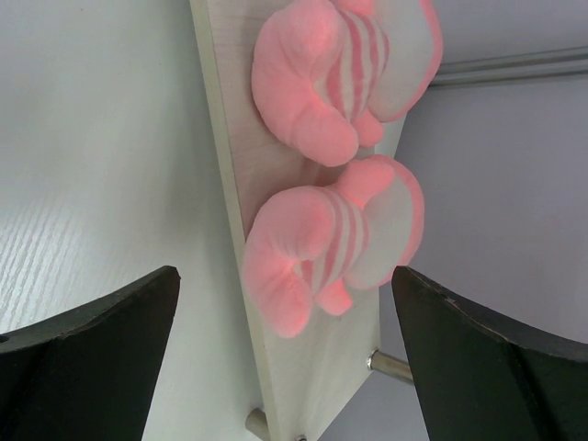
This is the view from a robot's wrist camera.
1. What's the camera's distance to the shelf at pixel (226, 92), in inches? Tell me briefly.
Roughly 9.3 inches from the viewpoint.
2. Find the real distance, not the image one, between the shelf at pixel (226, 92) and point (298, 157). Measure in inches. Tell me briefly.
~3.4 inches
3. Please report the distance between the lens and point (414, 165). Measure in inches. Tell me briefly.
Somewhere near 23.8 inches.
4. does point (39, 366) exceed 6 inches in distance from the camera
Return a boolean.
False
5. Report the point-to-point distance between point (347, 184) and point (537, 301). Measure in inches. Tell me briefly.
14.4 inches or so.
